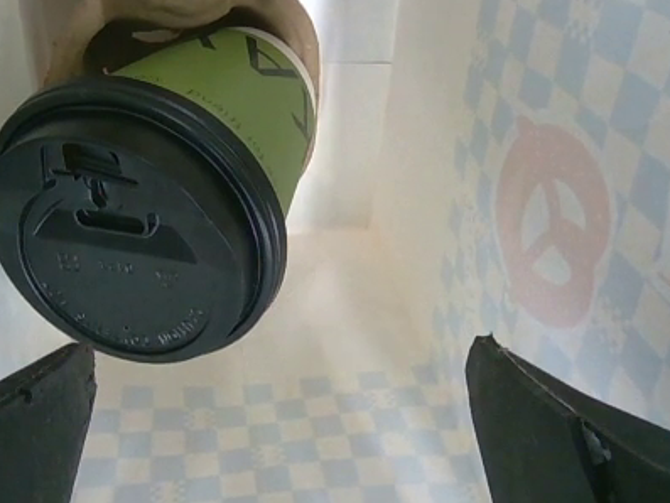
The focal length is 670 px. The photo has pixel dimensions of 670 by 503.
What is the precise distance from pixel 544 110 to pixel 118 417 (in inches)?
7.08

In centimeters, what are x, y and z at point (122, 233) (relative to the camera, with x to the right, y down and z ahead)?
(-5.5, -0.5, 16.8)

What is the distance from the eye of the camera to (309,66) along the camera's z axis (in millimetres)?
262

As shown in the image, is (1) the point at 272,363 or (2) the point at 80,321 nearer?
(2) the point at 80,321

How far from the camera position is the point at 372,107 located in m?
0.32

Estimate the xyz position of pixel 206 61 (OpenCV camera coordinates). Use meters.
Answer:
(-0.040, -0.059, 0.206)

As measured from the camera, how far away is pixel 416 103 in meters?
0.28

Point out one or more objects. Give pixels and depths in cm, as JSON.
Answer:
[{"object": "bag", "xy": [625, 194], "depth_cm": 14.4}]

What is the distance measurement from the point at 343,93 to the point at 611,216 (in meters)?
0.18

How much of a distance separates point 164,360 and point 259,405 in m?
0.07

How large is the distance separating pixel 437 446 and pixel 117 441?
0.12m

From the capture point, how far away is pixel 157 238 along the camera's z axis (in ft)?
0.55

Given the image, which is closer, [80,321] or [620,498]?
[620,498]

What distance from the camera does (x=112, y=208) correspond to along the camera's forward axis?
16.5 centimetres

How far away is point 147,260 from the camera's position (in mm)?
171

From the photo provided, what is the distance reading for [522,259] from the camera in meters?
0.19

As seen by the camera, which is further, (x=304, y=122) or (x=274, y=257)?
(x=304, y=122)

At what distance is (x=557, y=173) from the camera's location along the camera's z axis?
17.1 cm
